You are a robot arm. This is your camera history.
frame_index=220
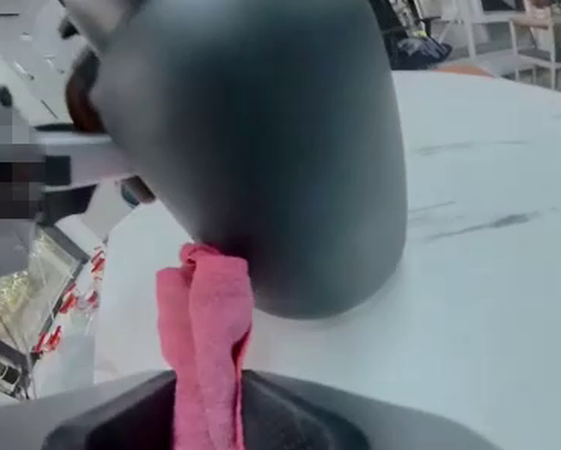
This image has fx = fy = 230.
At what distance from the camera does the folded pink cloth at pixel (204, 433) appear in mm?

From where the picture was taken, the folded pink cloth at pixel (204, 433) is about 71 mm away.

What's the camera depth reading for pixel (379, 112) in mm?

In this image, the depth of pixel (379, 112) is roughly 83 mm.

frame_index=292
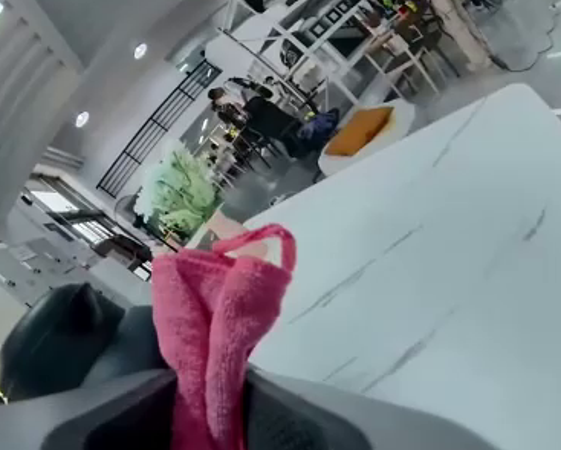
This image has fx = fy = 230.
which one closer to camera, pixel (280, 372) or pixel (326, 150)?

Checking pixel (280, 372) against pixel (326, 150), the one with less depth is pixel (280, 372).

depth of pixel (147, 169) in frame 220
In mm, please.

Pixel (147, 169) in frame 220 appears at a camera distance of 88 mm.

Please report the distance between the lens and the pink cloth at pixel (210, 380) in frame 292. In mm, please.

Along the camera's viewing axis, the pink cloth at pixel (210, 380) in frame 292 is 75 mm out.

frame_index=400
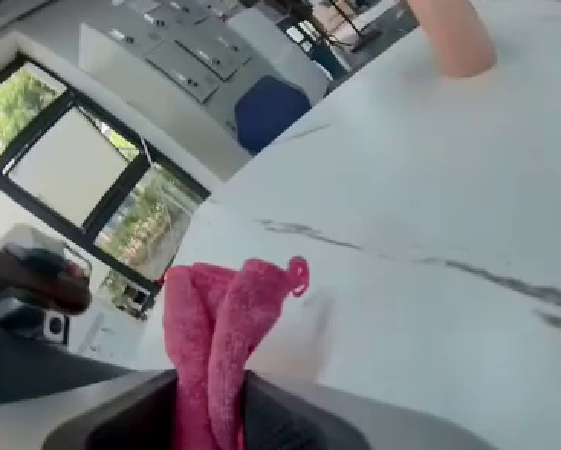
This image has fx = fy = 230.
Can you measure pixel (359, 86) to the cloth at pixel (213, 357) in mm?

distance from pixel (359, 86) to the cloth at pixel (213, 357) is roughly 406 mm

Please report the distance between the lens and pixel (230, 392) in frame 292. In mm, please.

Measured from the camera, pixel (230, 392) in frame 292 is 77 mm away.

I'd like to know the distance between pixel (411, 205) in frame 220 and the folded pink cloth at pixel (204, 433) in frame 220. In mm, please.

In the real scene, pixel (411, 205) in frame 220 and the folded pink cloth at pixel (204, 433) in frame 220 are separated by 215 mm, point to point.

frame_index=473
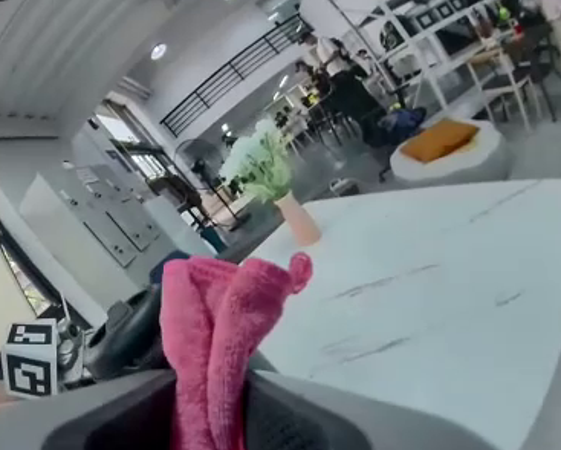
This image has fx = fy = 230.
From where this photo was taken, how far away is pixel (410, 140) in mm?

The depth at pixel (410, 140) is 1979 mm.

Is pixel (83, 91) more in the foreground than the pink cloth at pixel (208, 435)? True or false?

false

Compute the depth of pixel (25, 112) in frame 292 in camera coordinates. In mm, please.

Pixel (25, 112) in frame 292 lies at roughly 1304 mm from the camera.

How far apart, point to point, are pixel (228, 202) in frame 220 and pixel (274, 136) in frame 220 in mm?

The distance from pixel (228, 202) in frame 220 to pixel (274, 136) in frame 220 is 31 mm.

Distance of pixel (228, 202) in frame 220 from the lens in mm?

Seen from the camera, pixel (228, 202) in frame 220 lies at a depth of 89 mm.

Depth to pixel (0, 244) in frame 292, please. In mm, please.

The picture puts pixel (0, 244) in frame 292 at a depth of 851 mm.

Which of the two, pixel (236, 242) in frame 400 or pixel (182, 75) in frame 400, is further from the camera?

Of the pair pixel (236, 242) in frame 400 and pixel (182, 75) in frame 400, the one farther out is pixel (182, 75) in frame 400.

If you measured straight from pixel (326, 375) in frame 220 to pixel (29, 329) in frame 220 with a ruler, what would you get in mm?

The direct distance between pixel (326, 375) in frame 220 and pixel (29, 329) in frame 220 works out to 1892 mm.

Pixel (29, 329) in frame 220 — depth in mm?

The distance between the lens and pixel (29, 329) in frame 220 is 835 mm.

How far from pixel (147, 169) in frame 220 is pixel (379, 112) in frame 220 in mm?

The real-world distance between pixel (379, 112) in frame 220 and pixel (147, 169) in frame 220 is approximately 94 mm.

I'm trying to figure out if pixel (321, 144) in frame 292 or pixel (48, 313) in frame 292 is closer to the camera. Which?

Of pixel (321, 144) in frame 292 and pixel (48, 313) in frame 292, the camera is closer to pixel (48, 313) in frame 292.

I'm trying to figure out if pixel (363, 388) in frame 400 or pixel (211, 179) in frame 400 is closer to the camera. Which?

Between pixel (363, 388) in frame 400 and pixel (211, 179) in frame 400, the one closer to the camera is pixel (363, 388) in frame 400.

